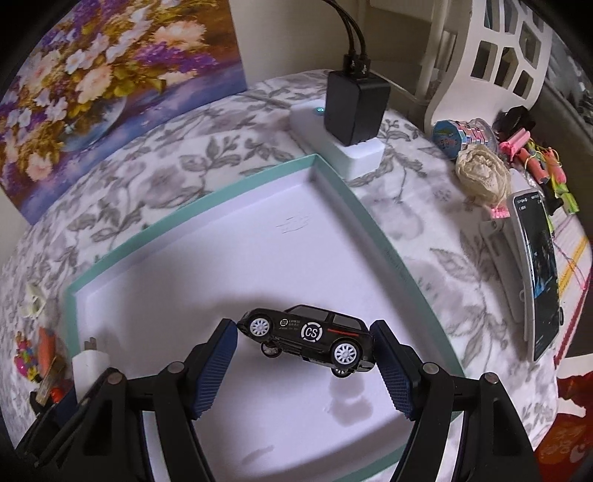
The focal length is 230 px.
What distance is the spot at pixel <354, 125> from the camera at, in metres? 0.163m
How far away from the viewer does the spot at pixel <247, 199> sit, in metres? 0.190m
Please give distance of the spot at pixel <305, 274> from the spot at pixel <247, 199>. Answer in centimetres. 8.4cm
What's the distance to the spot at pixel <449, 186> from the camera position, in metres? 0.207m
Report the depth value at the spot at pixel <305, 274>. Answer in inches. 6.7in
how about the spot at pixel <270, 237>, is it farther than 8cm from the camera yes
